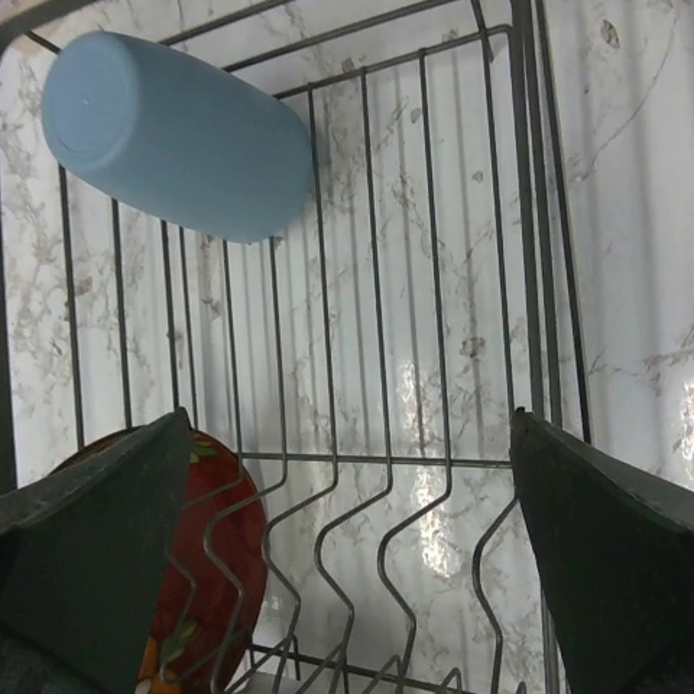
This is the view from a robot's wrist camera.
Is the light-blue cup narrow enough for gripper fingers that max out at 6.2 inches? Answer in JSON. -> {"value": true}
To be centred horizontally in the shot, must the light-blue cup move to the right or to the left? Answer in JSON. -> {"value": "right"}
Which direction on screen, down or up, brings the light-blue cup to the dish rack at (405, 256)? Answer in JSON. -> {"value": "down"}
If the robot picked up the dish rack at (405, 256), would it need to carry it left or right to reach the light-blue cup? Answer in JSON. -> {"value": "left"}
